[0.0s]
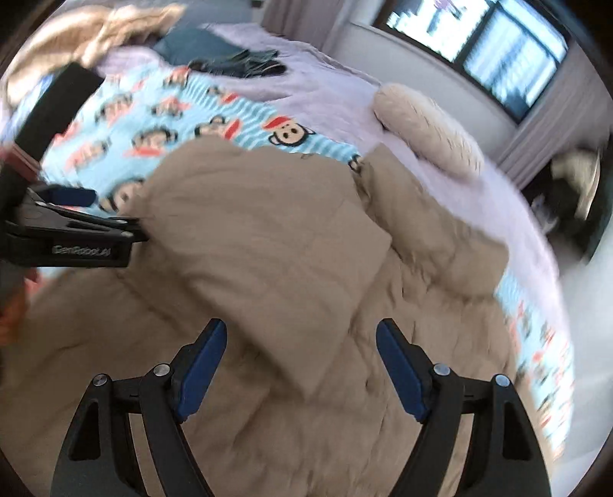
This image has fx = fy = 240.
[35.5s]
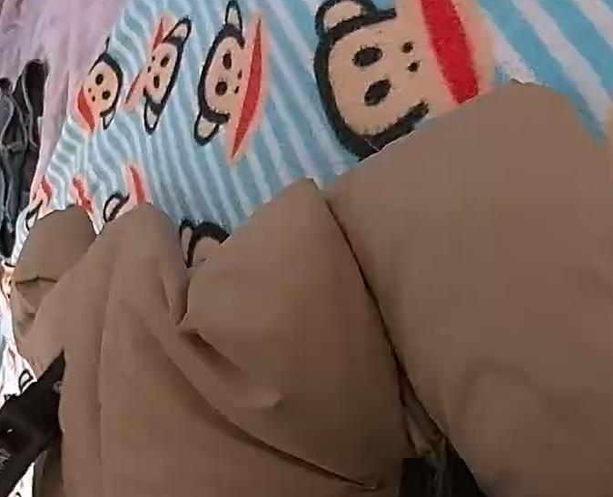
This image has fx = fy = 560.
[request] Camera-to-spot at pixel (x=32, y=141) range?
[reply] 71.1 cm
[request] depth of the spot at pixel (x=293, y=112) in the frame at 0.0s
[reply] 39.4 cm
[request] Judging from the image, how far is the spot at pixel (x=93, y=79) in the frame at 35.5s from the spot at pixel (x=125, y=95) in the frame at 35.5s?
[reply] 7.1 cm
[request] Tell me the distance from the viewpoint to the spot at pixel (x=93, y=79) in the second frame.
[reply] 44.1 cm
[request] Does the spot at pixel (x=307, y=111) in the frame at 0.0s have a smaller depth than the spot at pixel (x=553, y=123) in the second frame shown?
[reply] no
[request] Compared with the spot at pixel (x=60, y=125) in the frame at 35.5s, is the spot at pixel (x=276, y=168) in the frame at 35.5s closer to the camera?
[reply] yes
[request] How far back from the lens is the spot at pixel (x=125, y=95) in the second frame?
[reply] 39.8 cm
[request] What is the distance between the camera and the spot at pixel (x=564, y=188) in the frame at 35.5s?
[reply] 10.9 cm
